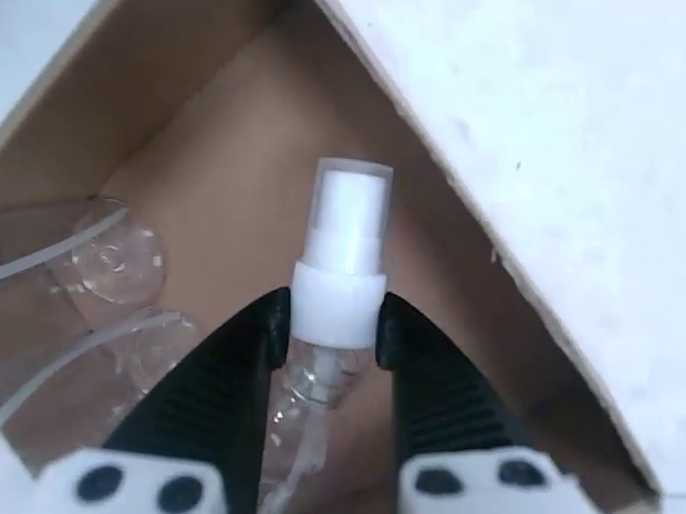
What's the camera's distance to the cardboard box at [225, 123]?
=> About 17.4 cm.
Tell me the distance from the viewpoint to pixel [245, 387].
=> About 10.2 cm.
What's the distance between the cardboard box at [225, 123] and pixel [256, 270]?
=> About 5.2 cm.
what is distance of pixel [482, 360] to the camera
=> About 17.1 cm.
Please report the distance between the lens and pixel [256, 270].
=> About 17.8 cm.
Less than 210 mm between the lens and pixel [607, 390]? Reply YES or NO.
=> YES.
